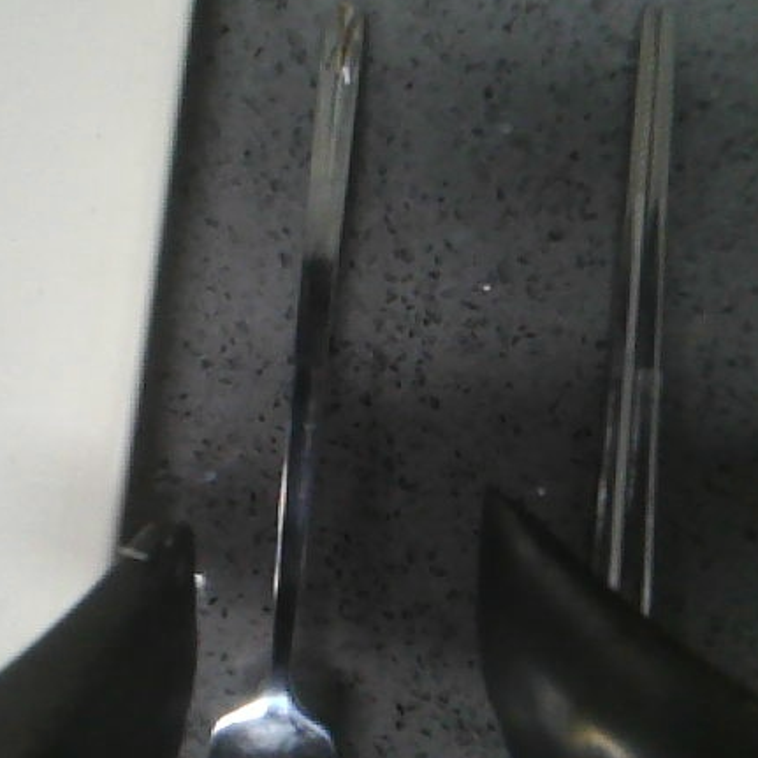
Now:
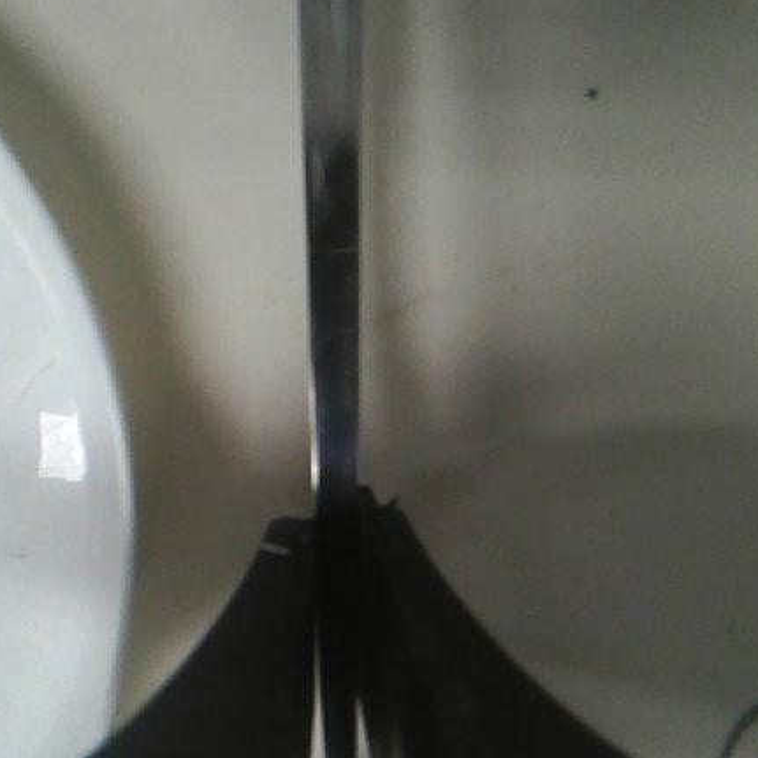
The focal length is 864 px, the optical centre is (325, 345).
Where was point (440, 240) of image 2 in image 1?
out of view
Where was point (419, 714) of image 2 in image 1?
on the gripper
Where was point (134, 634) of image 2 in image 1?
out of view
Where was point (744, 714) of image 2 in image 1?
out of view
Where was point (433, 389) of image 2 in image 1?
out of view
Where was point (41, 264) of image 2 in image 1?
out of view
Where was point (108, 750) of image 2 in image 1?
on the gripper
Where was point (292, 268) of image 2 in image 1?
out of view
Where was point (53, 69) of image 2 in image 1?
out of view
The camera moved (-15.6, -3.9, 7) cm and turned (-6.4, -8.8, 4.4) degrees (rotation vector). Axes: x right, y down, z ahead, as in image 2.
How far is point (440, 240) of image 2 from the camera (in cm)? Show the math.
In image 1: out of view, so can't triangulate
Depth by eye: about 12.9 cm
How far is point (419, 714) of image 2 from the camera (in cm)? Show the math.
In image 1: it moves with the camera, so can't triangulate
Depth by eye: about 7.1 cm
